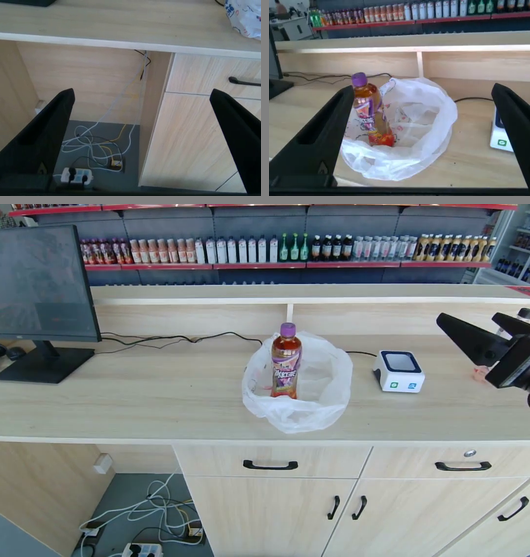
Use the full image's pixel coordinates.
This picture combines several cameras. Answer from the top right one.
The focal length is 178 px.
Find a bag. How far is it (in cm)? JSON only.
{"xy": [427, 120], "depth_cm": 51.9}
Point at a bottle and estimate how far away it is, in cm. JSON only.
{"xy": [367, 111], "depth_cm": 33.4}
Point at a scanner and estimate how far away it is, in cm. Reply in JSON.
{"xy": [500, 138], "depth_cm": 38.4}
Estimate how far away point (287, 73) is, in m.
0.996
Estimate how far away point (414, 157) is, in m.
0.360
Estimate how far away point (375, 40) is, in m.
0.721
